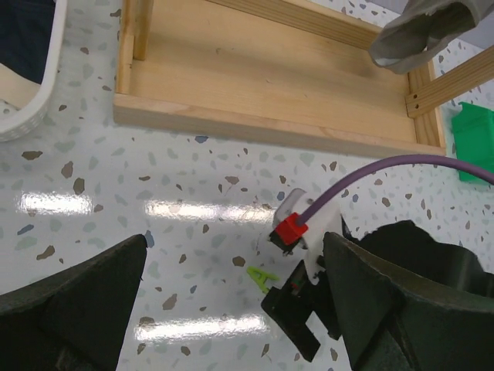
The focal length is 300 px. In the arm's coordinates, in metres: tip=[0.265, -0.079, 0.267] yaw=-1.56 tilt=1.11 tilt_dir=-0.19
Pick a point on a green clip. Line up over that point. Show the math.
Green clip: pixel (259, 276)
Going straight down, the gripper lands at: (166, 249)
Error right in the image: about 0.130 m
Error up in the image: about -0.035 m
Image right, in the arm's axes = (cos(yaw), sin(yaw)) = (cos(-1.56), sin(-1.56)) = (0.011, -1.000)
Image up, in the arm's axes = (-sin(yaw), cos(yaw)) = (1.000, 0.011)
Move = error right * image right + error up * image up = 0.130 * (0.011, -1.000) + (-0.035) * (1.000, 0.011) = (-0.034, -0.130) m
New position = tip + move = (0.265, -0.079) + (-0.034, -0.130) = (0.231, -0.209) m
Length of the move = sqrt((-0.034)^2 + (-0.130)^2) = 0.134 m
Lined up already (within 0.02 m)? 0.134 >= 0.02, so no
